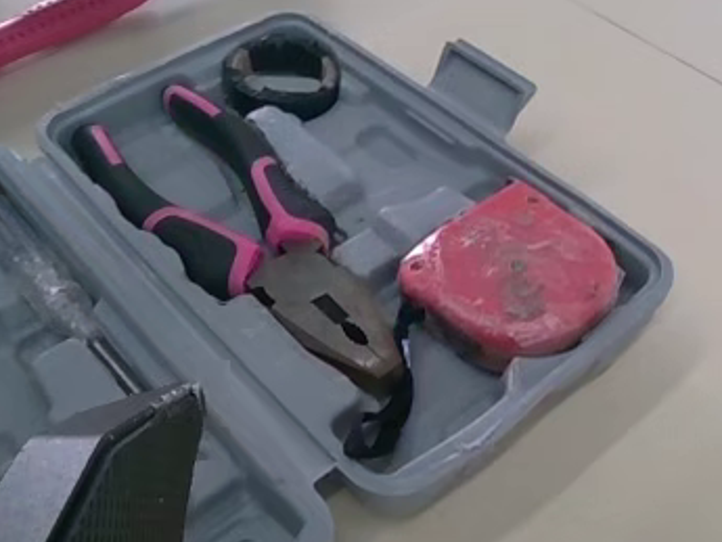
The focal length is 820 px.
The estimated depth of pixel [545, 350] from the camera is 22.7cm.
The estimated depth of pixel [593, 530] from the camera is 21.2cm.
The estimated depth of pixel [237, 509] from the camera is 20.8cm.
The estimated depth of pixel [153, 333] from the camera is 23.5cm.
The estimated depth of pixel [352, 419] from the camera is 22.0cm.
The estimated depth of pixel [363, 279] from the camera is 25.6cm.
